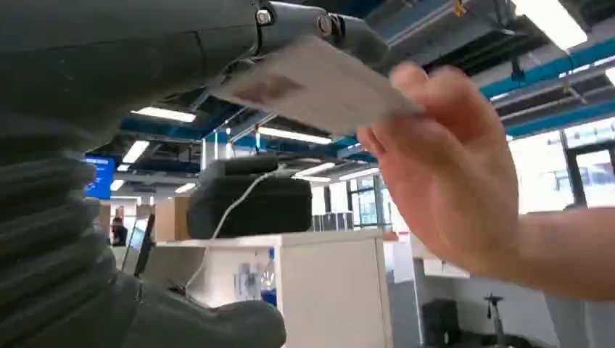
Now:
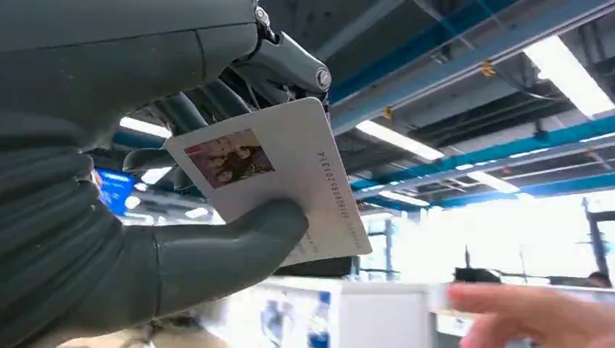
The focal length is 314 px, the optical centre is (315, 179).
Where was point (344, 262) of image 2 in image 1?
[302, 217]
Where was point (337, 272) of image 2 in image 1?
[295, 228]
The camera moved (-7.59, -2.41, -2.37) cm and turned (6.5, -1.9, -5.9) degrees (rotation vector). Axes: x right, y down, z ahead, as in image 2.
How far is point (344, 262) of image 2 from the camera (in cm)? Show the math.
Same point in image 1: (302, 217)
Lens distortion: small
Without the rotation = (302, 217) rotated by (-6.5, 1.9, 5.9) degrees = (306, 253)
Shift in x = 306 − 344 = -38 px
Pixels from centre = 306 − 315 = -9 px
Depth = (focal length × move right − pixels from centre × move ahead) / shift = (314 × (-7.59) − (-9) × (-2.37)) / (-38) = (-2383.26 − 21.33) / (-38) = -2404.59 / (-38) = 63.3 cm
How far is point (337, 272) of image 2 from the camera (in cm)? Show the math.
Same point in image 1: (295, 228)
Lens distortion: small
Without the rotation = (295, 228) rotated by (-6.5, 1.9, 5.9) degrees = (298, 263)
Shift in x = 298 − 337 = -39 px
Pixels from centre = 298 − 315 = -17 px
Depth = (focal length × move right − pixels from centre × move ahead) / shift = (314 × (-7.59) − (-17) × (-2.37)) / (-39) = (-2383.26 − 40.29) / (-39) = -2423.55 / (-39) = 62.1 cm
